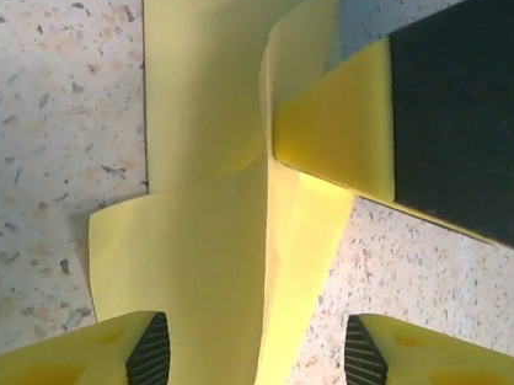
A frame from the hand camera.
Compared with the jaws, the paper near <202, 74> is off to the left.
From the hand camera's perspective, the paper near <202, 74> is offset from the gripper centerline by 2.9 cm up.
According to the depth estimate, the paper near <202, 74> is 14.6 cm from the camera.
